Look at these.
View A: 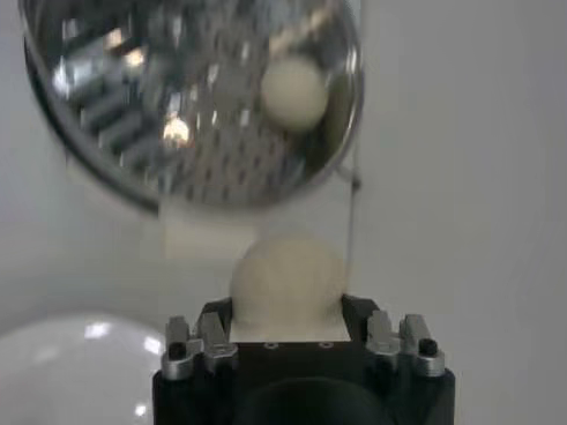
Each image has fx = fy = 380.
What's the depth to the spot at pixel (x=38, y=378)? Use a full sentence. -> The camera's distance to the spot at pixel (x=38, y=378) comes out to 0.385 metres.
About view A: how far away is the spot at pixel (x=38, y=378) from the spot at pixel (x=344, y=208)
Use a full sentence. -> The spot at pixel (x=344, y=208) and the spot at pixel (x=38, y=378) sit about 0.467 metres from each other.
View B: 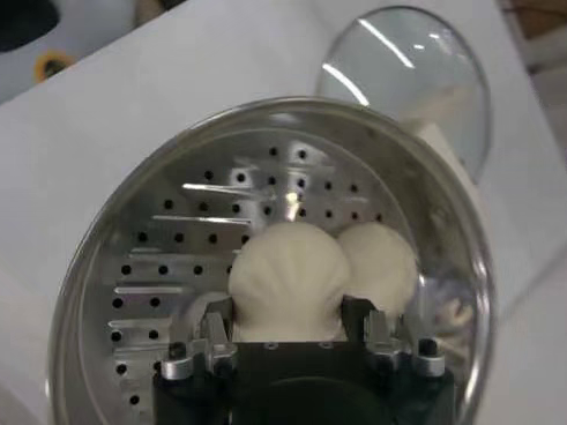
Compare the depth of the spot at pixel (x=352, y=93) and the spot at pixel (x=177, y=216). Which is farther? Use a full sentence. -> Of the spot at pixel (x=352, y=93) and the spot at pixel (x=177, y=216), the camera is farther from the spot at pixel (x=352, y=93).
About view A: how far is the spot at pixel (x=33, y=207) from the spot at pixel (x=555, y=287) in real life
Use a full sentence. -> Between the spot at pixel (x=555, y=287) and the spot at pixel (x=33, y=207), the distance is 0.590 metres.
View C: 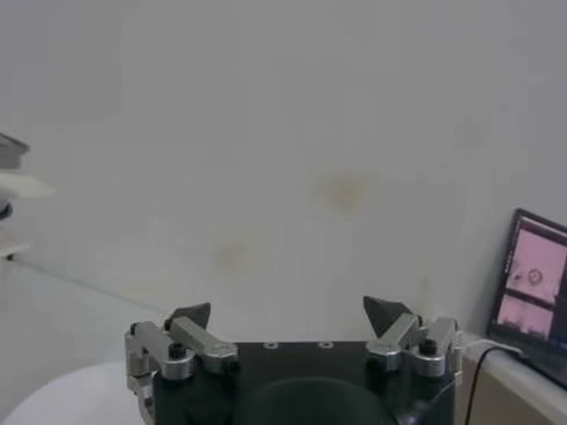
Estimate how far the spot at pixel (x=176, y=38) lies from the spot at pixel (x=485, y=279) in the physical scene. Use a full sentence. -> The distance from the spot at pixel (x=485, y=279) to the spot at pixel (x=176, y=38) is 0.730 metres.
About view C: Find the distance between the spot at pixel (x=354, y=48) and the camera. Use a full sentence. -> Relative to the camera, the spot at pixel (x=354, y=48) sits at a depth of 0.682 metres.
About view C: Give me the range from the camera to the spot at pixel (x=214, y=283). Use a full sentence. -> The camera's distance to the spot at pixel (x=214, y=283) comes out to 0.691 metres.
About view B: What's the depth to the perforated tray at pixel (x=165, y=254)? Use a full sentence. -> Along the camera's viewing axis, the perforated tray at pixel (x=165, y=254) is 0.267 metres out.
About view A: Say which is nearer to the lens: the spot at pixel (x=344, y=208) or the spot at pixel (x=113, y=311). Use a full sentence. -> Of the two, the spot at pixel (x=344, y=208) and the spot at pixel (x=113, y=311), the one nearest the camera is the spot at pixel (x=113, y=311).
